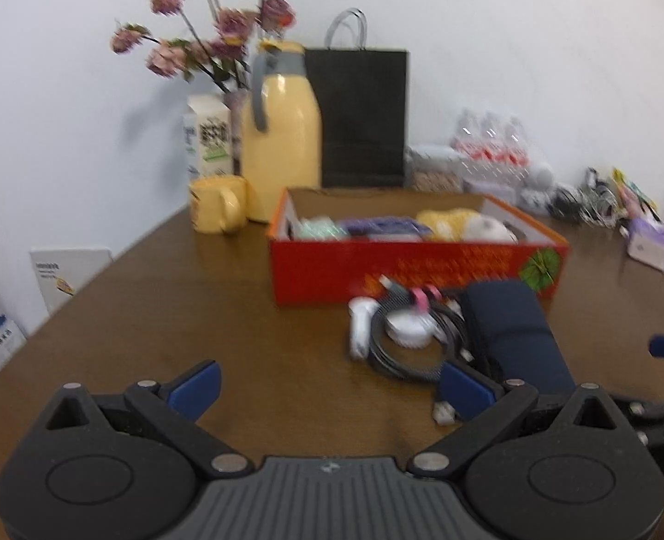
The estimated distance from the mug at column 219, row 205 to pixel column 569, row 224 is 75 cm.
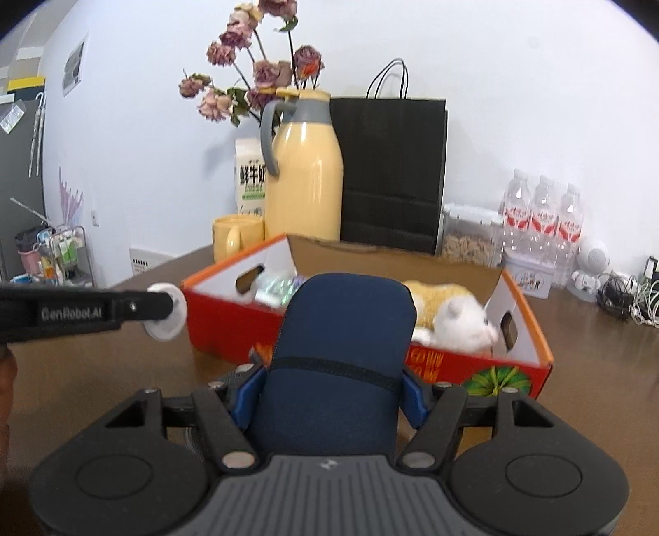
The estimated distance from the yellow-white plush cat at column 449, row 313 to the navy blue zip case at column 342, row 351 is 19 cm.
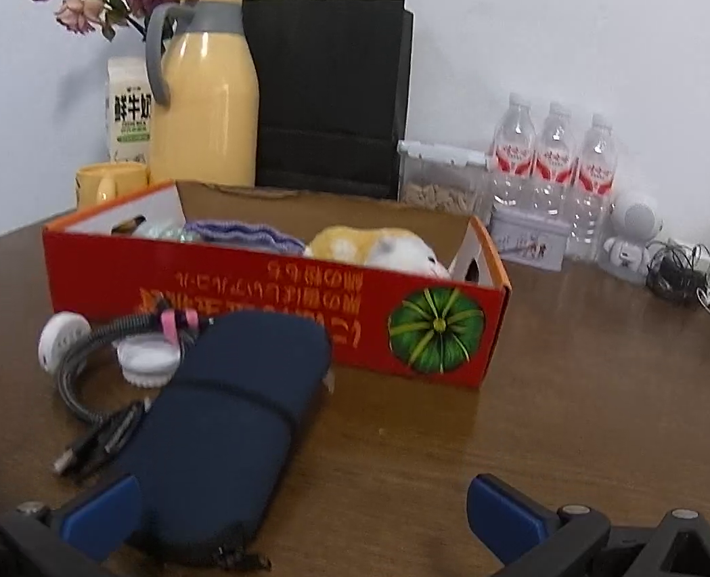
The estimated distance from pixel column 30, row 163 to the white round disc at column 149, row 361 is 94 cm.
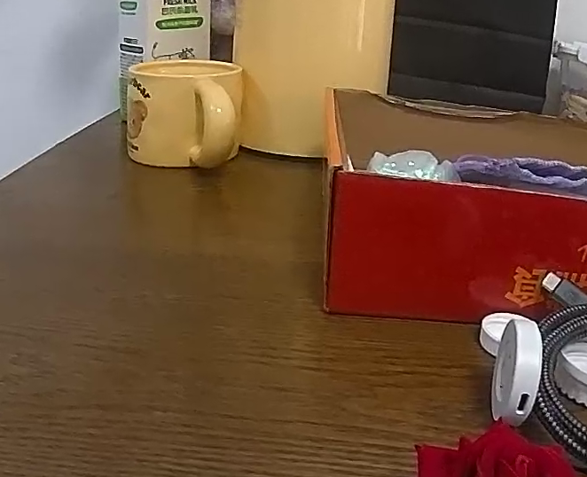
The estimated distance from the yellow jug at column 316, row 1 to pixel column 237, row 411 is 38 cm.
